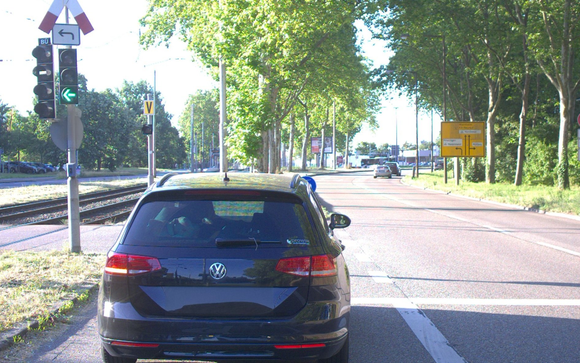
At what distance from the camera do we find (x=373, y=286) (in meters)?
13.3

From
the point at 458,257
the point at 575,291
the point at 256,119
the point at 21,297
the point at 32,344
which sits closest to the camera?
the point at 32,344

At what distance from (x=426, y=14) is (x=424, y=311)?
5364cm

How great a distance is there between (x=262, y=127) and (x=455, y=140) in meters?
29.2

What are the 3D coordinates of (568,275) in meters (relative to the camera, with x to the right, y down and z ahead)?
(3.95, 1.33, 14.95)

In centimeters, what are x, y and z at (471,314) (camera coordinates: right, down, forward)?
(187, 136, 1086)

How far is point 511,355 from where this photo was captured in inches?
339

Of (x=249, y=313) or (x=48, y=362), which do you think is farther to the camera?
(x=48, y=362)

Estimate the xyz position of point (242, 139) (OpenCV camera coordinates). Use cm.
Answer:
(-182, -162, 4093)

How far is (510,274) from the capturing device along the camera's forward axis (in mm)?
14940

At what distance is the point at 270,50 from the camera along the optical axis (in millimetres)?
41846

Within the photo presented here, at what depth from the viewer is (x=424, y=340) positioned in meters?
9.26

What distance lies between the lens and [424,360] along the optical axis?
836 centimetres

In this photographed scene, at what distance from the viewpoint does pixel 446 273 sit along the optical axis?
585 inches

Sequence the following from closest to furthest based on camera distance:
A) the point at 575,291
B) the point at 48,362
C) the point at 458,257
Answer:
the point at 48,362, the point at 575,291, the point at 458,257

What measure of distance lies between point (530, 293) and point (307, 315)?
6.66 metres

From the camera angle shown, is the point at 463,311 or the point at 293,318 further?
the point at 463,311

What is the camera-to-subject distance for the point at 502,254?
18.3 meters

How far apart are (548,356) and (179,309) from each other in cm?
356

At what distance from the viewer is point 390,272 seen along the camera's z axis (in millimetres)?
15029

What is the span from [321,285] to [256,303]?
431 millimetres

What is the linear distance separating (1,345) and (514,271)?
896 centimetres

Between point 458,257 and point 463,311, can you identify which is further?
point 458,257
